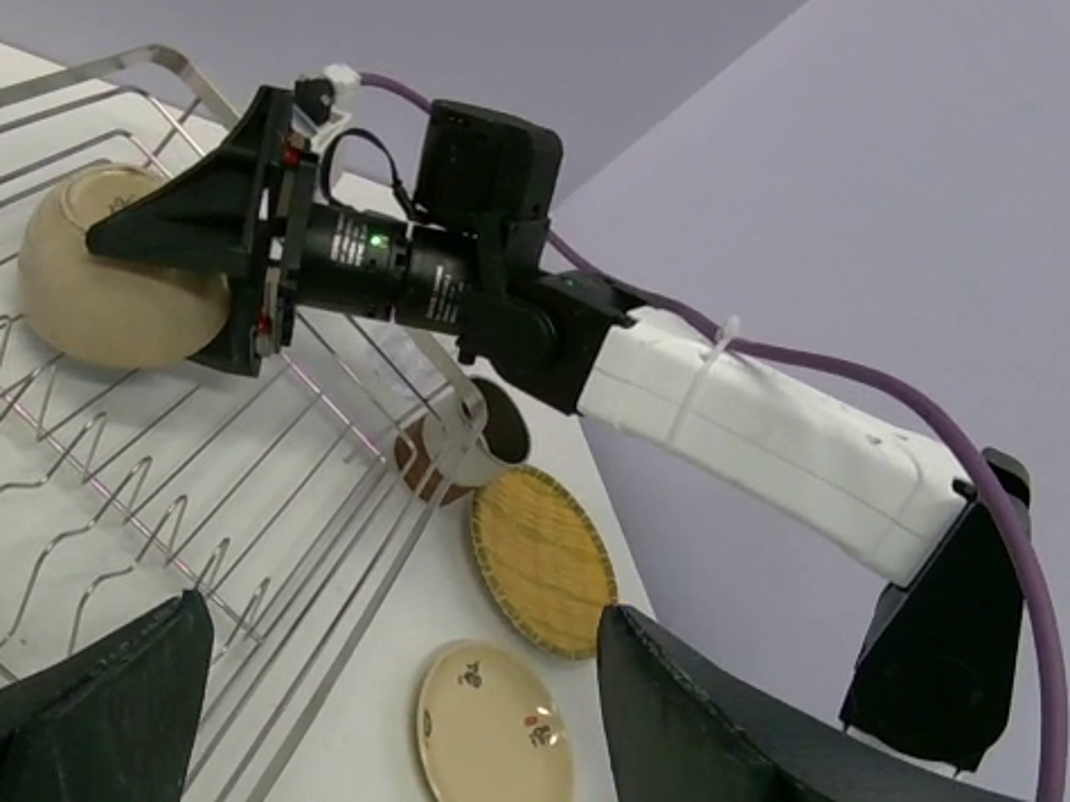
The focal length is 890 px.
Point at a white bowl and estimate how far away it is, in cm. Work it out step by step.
Pixel: (107, 312)
Opposite edges: (56, 188), (164, 364)
Apparent size = sqrt((164 - 56)**2 + (364 - 188)**2) = 206 px
Physical size ~ 10.2 cm
Distance from the camera = focal length * physical size / apparent size = 890 * 10.2 / 206 = 44.1 cm
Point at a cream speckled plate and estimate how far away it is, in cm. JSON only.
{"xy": [496, 755], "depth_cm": 62.2}
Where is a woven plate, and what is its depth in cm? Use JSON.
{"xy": [541, 553], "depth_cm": 76.1}
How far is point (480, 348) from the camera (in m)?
0.459
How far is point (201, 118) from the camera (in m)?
0.697
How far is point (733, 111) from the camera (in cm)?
85.1
